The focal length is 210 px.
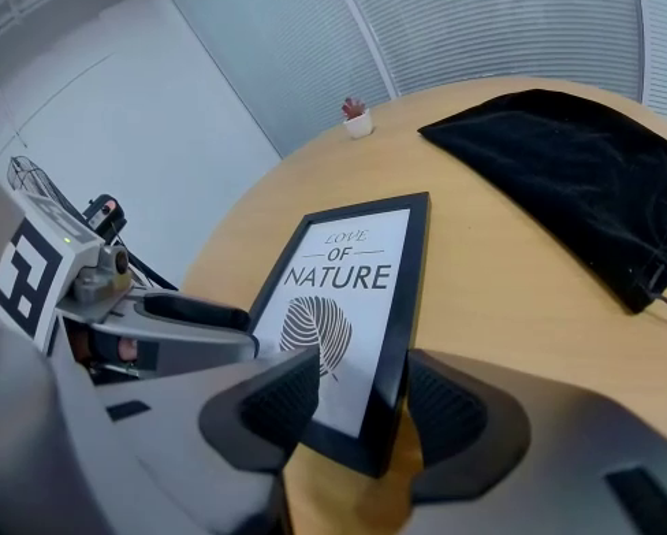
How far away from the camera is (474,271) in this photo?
0.385 feet

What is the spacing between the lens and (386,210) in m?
0.190

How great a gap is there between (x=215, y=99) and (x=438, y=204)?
1855mm

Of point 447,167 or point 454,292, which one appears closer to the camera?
point 454,292

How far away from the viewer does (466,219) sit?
14.3 cm

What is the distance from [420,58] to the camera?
0.555m

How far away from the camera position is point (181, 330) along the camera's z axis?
4.29 inches

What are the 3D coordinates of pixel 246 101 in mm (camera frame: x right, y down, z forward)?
(-698, -1217, 1243)

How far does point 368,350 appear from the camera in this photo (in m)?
0.121

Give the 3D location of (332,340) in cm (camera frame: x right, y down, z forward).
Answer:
(-0.1, 4.9, 13.9)

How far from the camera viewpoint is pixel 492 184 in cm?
14.7

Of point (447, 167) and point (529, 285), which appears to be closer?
point (529, 285)

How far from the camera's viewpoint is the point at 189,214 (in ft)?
4.580

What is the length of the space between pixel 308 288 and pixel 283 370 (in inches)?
4.18

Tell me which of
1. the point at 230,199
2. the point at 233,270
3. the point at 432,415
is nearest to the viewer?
the point at 432,415

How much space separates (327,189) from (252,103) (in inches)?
61.04

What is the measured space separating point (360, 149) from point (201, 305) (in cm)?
35.7

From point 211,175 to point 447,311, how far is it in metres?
1.782

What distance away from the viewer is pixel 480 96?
279 millimetres

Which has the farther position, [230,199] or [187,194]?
[230,199]

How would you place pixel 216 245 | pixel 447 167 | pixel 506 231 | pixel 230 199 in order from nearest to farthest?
pixel 506 231 → pixel 447 167 → pixel 216 245 → pixel 230 199

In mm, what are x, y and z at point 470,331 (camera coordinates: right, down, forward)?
(76, 38, 100)

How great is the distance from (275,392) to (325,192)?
282 mm
